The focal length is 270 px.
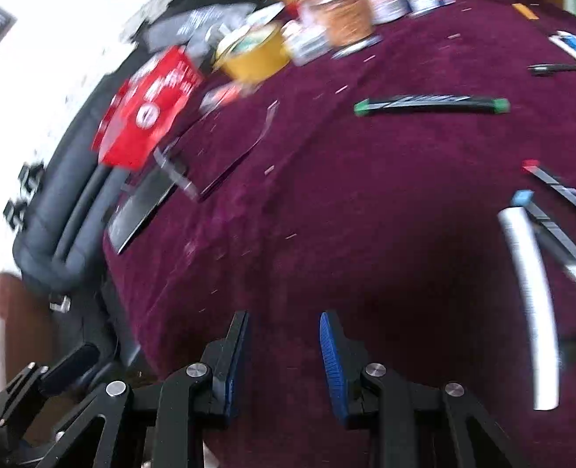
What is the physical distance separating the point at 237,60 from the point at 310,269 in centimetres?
31.4

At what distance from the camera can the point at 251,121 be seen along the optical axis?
316mm

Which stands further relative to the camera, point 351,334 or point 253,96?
point 253,96

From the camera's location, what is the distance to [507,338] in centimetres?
12.4

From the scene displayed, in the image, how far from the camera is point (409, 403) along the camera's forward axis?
2.39 inches

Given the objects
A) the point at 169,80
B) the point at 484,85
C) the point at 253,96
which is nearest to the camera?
the point at 484,85

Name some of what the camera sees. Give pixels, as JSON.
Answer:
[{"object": "white tube", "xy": [531, 306]}]

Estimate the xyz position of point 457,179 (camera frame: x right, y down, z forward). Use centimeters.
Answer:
(13.2, -4.5, 17.9)

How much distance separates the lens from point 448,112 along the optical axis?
7.89 inches

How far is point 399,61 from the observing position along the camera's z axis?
24.9 cm

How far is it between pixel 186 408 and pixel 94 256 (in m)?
1.264

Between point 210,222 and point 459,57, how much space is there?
1.135 feet

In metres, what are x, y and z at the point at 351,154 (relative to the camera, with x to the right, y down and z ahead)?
(0.057, -0.071, 0.231)

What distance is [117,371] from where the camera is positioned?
763 millimetres

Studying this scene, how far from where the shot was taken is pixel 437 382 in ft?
0.444

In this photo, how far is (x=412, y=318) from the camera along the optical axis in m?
0.160

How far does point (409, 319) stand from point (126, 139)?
0.909 meters

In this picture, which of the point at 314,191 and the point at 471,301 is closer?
the point at 471,301
